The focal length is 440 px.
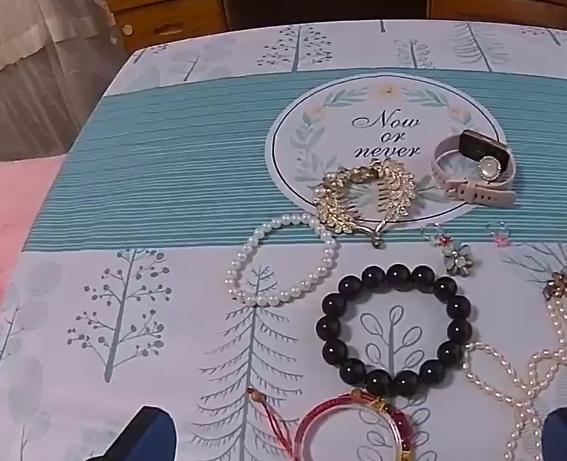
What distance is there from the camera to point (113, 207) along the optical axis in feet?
1.186

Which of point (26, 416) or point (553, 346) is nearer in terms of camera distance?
point (553, 346)

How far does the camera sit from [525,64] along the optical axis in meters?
0.408

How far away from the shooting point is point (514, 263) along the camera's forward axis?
0.259 m

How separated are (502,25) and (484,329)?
0.432m

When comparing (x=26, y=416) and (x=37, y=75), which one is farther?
(x=37, y=75)

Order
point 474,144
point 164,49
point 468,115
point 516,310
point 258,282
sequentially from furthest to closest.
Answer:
point 164,49
point 468,115
point 474,144
point 258,282
point 516,310

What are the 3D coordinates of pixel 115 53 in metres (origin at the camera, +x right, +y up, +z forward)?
(-0.517, 0.533, 1.185)

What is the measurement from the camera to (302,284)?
27.6 cm

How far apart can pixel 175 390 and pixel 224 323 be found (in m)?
0.052

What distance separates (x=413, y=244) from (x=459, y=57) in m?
0.265

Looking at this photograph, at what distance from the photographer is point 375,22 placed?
49.9 centimetres

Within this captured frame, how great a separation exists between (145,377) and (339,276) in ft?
0.460

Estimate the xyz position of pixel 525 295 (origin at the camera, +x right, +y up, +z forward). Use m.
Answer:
(0.150, -0.038, 0.243)

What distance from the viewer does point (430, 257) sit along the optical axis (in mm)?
274

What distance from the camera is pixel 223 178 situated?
357 millimetres

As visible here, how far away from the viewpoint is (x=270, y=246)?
11.92 inches

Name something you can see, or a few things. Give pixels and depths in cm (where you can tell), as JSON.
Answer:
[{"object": "red cord bracelet", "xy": [354, 447]}, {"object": "black bead bracelet", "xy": [395, 326]}, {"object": "white pearl bracelet", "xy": [282, 260]}, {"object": "pearl necklace", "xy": [530, 393]}, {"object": "tree-print tablecloth", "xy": [121, 328], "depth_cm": 28.4}, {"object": "gold brooch", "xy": [368, 196], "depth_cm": 31.7}]
